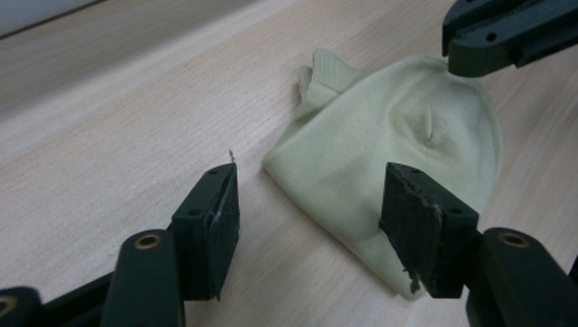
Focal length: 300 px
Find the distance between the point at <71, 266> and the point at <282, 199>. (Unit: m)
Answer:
0.077 m.
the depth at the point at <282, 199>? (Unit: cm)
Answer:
12.2 cm.
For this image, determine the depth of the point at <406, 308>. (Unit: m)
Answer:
0.119 m.
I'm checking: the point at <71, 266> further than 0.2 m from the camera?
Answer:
No.
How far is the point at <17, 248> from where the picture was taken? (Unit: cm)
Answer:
9.7 cm.
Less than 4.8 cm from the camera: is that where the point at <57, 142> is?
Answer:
No.
